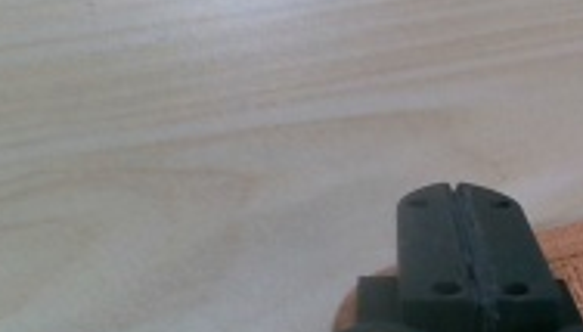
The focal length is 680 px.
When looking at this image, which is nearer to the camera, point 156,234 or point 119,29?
point 156,234

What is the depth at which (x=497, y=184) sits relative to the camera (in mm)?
137

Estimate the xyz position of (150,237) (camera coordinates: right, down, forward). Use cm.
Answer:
(-2.5, 1.3, 12.6)

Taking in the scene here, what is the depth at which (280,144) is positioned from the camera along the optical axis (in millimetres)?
139

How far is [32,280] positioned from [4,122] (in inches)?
1.35

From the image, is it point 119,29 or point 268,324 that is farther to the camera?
point 119,29

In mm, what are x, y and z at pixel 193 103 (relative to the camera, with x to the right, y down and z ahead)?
(-19, -13, 143)

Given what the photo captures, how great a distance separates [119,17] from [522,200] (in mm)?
96

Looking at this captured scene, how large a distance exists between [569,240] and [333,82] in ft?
0.204

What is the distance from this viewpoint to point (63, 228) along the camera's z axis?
0.126m

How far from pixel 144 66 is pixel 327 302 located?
64 millimetres

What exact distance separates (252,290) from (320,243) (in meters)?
0.016

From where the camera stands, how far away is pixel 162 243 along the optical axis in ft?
0.411

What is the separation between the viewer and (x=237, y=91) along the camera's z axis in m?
0.146

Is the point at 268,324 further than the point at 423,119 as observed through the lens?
No

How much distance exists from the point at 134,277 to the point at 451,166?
6.6 centimetres

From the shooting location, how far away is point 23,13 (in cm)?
15.3

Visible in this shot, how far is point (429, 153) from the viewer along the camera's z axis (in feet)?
0.461

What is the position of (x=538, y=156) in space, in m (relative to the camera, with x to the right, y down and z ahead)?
(0.054, -0.002, 0.142)

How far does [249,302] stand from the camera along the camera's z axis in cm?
12.0

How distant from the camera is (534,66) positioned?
0.157 metres
